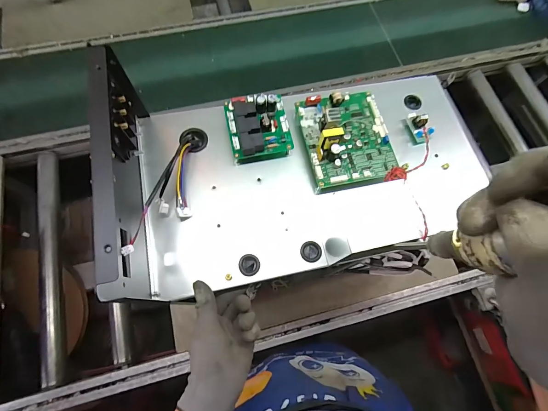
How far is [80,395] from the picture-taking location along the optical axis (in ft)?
2.073

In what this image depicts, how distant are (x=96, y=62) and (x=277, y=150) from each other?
0.805ft

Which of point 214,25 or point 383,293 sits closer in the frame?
point 383,293

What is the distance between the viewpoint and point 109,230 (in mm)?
269

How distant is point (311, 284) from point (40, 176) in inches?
31.36

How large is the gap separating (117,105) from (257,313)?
1.673ft

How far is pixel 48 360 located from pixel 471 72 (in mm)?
1436

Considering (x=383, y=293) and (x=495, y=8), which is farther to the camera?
(x=495, y=8)

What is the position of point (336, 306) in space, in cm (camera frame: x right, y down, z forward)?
(14.9, 24.1, 71.3)

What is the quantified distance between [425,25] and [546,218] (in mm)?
1239

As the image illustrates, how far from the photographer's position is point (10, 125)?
36.11 inches

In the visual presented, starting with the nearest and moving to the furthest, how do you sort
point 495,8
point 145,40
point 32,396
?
point 32,396
point 145,40
point 495,8

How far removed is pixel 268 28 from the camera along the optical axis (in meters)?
1.043

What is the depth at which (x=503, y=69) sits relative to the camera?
1.011 metres

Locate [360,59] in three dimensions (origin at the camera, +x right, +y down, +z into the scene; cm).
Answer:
(29.5, -49.8, 102.8)

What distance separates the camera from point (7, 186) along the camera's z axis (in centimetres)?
83.2

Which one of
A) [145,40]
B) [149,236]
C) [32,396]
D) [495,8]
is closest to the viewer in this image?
[149,236]

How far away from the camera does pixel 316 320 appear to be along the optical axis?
0.703 m

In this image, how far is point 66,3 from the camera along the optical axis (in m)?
1.058

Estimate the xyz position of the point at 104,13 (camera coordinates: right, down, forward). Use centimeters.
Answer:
(-63.4, -71.8, 112.0)

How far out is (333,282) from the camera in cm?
71.3

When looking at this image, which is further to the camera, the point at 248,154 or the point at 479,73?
the point at 479,73

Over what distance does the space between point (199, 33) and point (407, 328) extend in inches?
60.97
